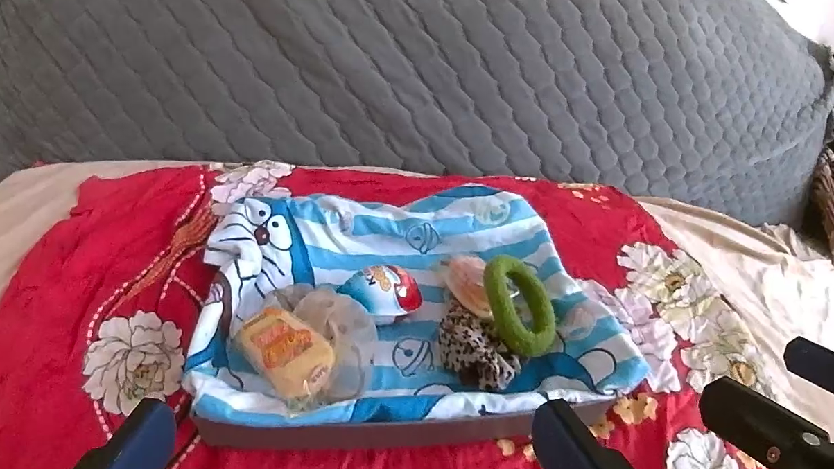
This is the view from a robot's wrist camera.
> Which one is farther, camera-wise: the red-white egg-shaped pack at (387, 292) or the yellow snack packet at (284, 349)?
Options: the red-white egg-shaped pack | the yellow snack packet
the red-white egg-shaped pack
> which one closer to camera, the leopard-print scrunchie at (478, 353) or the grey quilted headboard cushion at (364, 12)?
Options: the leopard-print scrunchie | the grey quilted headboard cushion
the leopard-print scrunchie
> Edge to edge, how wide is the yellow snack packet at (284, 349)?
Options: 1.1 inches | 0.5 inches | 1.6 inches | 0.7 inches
1.6 inches
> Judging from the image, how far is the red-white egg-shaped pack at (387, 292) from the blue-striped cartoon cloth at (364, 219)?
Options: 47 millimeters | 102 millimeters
102 millimeters
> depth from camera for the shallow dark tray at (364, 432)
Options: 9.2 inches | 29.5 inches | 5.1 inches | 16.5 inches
9.2 inches
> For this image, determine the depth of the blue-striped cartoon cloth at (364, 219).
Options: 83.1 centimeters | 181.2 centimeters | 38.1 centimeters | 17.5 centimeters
38.1 centimeters
